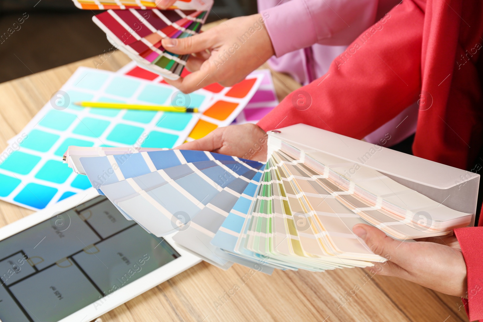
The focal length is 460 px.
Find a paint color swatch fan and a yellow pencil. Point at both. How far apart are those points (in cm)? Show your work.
Paint color swatch fan: at (276, 200), depth ≈ 44.0 cm
Yellow pencil: at (136, 106), depth ≈ 69.2 cm
Offset across the image ≈ 22.4 cm
Depth offset = 69.2 - 44.0 = 25.2 cm
Straight-line distance = sqrt(offset across the image^2 + depth offset^2) = sqrt(22.4^2 + 25.2^2) = 33.7 cm
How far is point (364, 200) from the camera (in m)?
0.451
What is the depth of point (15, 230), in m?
0.538
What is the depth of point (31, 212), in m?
0.565
